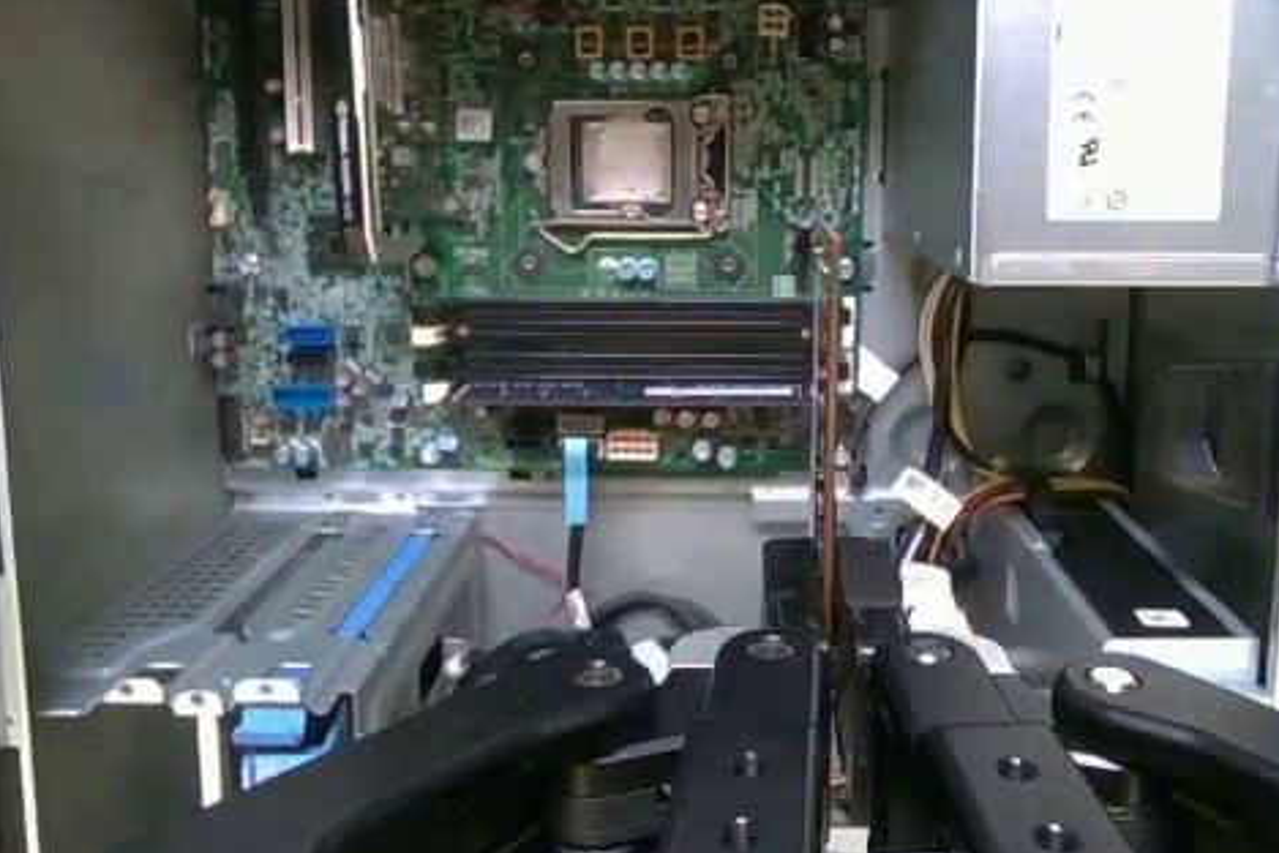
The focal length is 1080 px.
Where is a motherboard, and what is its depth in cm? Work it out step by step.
Location: (538, 118)
Edge pixels: (205, 122), (868, 122)
Size in pixels = 868 - 205 = 663 px
True size: about 24.5 cm
Distance from the camera = focal length * true size / size in pixels = 1080 * 24.5 / 663 = 39.9 cm
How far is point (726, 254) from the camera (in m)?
0.407
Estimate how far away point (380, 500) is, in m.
0.425
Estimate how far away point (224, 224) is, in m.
0.400
